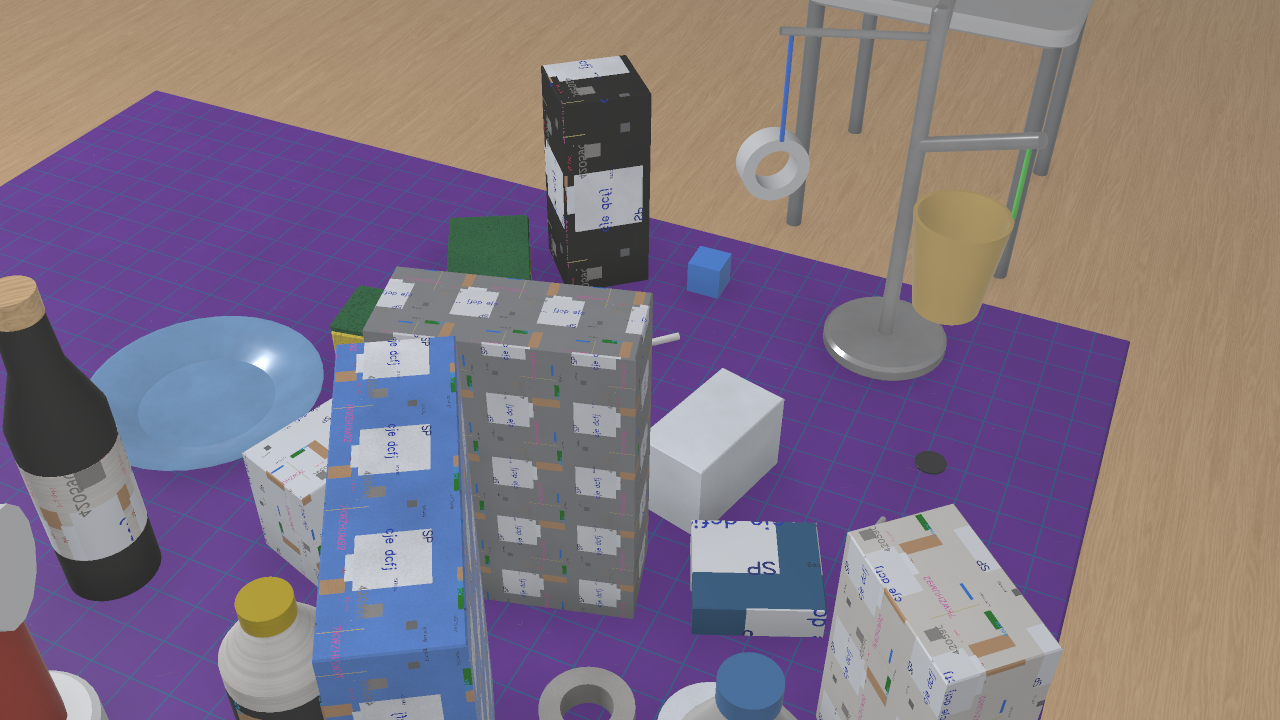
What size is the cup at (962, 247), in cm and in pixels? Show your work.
Physical size ~ 9.7 cm
Opposite edges: (961, 323), (964, 190)
Apparent size = sqrt((964 - 961)**2 + (323 - 190)**2) = 133 px
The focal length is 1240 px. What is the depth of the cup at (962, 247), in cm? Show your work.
Depth = focal length * physical size / apparent size = 1240 * 9.7 / 133 = 90.4 cm
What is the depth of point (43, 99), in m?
2.631
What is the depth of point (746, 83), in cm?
272.2
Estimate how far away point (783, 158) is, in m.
2.476
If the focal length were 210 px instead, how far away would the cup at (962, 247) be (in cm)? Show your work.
Depth = focal length * physical size / apparent size = 210 * 9.7 / 133 = 15.3 cm
